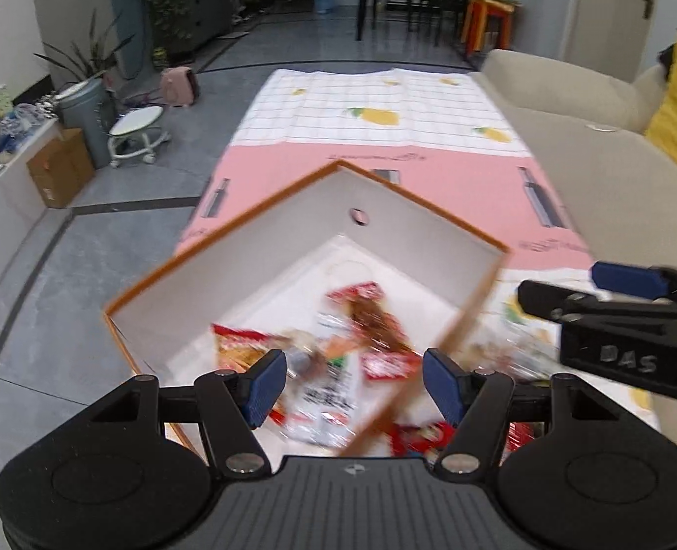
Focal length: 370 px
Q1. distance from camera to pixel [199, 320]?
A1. 36.0 cm

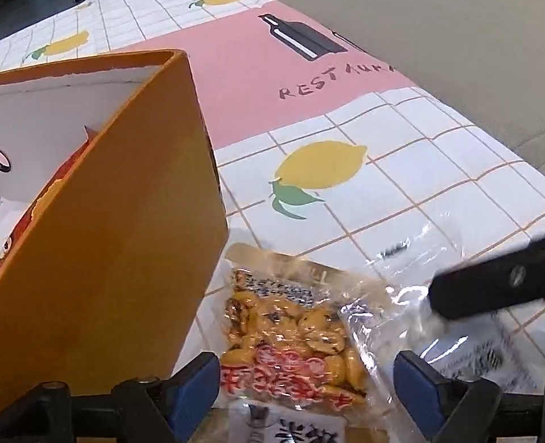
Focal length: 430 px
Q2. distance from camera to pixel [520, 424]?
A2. 7.6 cm

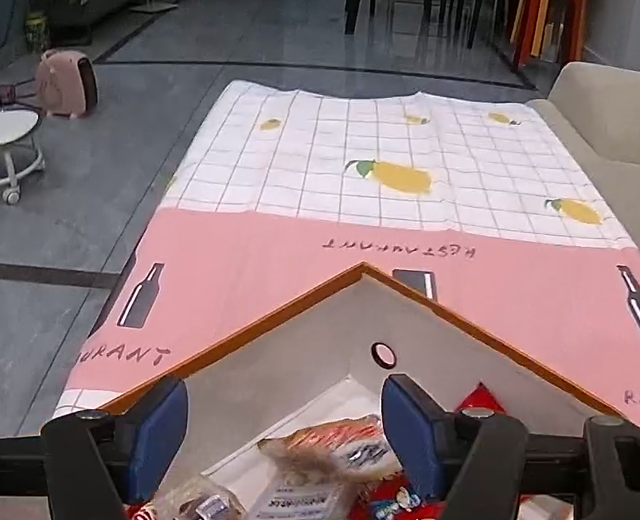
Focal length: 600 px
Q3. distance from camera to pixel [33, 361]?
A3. 99.3 cm

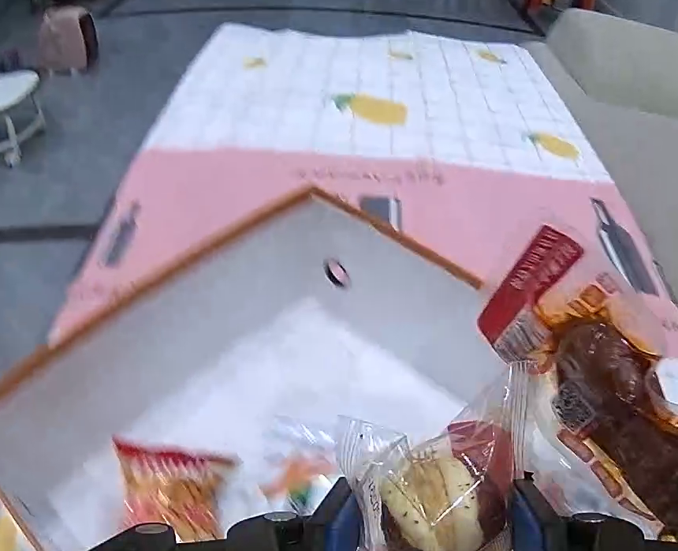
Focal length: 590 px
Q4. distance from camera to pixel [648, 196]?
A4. 68.4 cm

